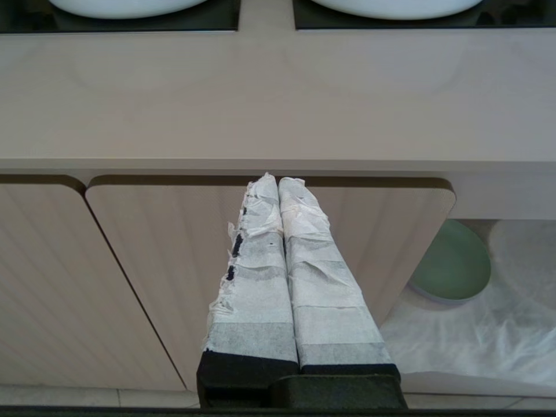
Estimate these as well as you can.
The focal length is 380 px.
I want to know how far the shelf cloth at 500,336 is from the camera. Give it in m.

roughly 0.76 metres

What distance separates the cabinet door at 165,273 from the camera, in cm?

roughly 53 centimetres

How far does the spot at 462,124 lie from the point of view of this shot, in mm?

roughly 417 millimetres

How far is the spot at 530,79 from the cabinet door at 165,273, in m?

roughly 0.52 metres

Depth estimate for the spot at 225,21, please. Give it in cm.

roughly 56 centimetres

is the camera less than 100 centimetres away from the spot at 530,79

yep

